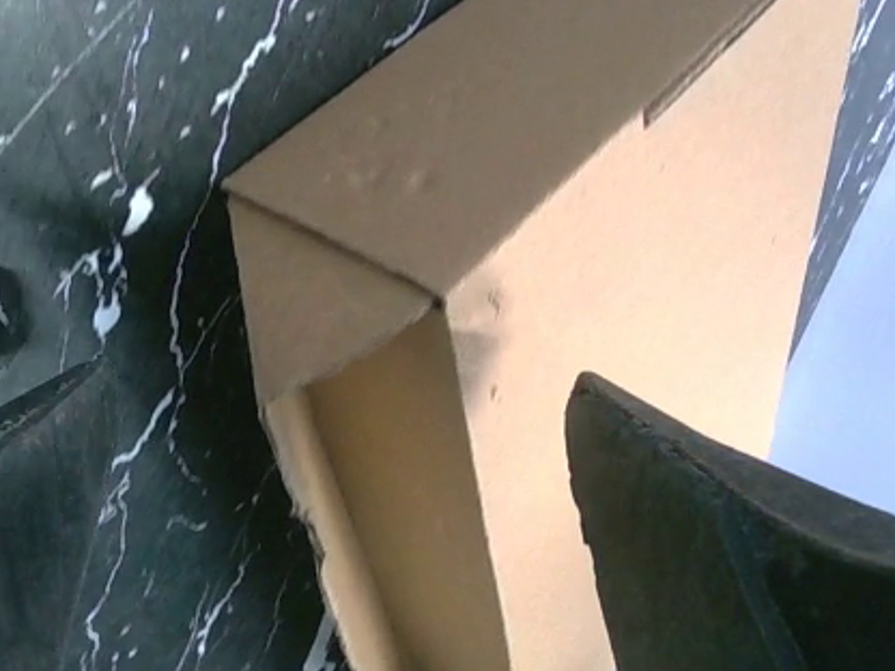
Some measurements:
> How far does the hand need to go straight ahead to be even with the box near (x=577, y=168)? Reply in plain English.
Ignoring sideways offset, the box near (x=577, y=168) is ahead of the fingertips along the tool axis by 3.3 cm.
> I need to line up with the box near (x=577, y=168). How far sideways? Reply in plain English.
The off-center distance of the box near (x=577, y=168) from the gripper centerline is 4.4 cm to the right.
